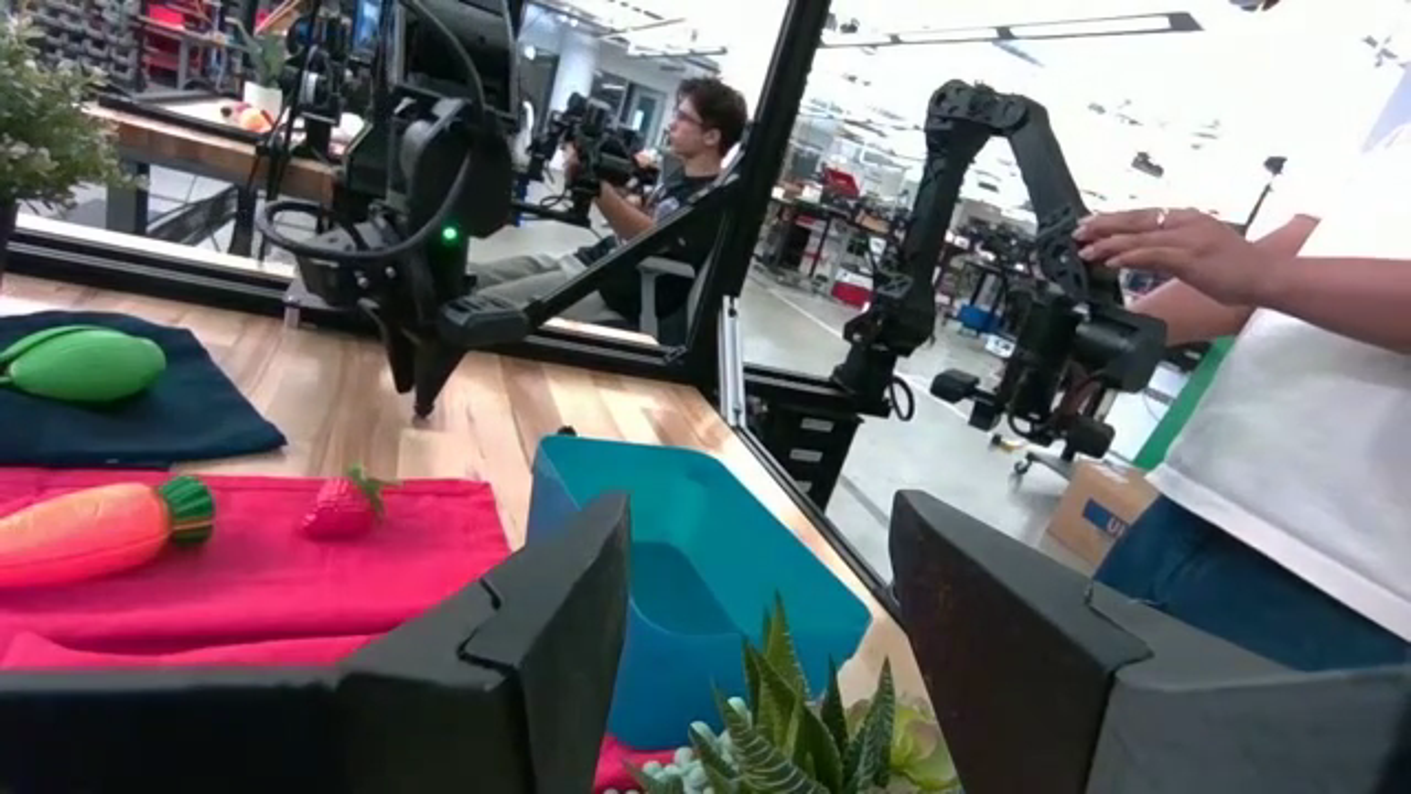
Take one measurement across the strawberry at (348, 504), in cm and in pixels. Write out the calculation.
Actual span ≈ 3.6 cm
Endpoints: (335, 536), (363, 473)
Span in pixels = √((363 − 335)² + (536 − 473)²) = 69 px
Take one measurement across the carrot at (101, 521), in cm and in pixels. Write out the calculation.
Actual span ≈ 3.9 cm
Endpoints: (94, 487), (113, 571)
Span in pixels = √((113 − 94)² + (571 − 487)²) = 86 px
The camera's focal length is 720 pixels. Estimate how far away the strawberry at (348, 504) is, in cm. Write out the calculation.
Depth = focal length × actual span / span in pixels = 720 × 3.6 / 69 = 37.6 cm
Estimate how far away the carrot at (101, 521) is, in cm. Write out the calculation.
Depth = focal length × actual span / span in pixels = 720 × 3.9 / 86 = 32.7 cm
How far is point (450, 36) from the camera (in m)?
0.433
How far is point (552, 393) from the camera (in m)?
0.690
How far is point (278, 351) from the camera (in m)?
0.596
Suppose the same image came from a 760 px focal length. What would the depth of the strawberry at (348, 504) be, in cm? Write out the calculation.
Depth = focal length × actual span / span in pixels = 760 × 3.6 / 69 = 39.7 cm
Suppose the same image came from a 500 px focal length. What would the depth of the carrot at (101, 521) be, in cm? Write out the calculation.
Depth = focal length × actual span / span in pixels = 500 × 3.9 / 86 = 22.7 cm
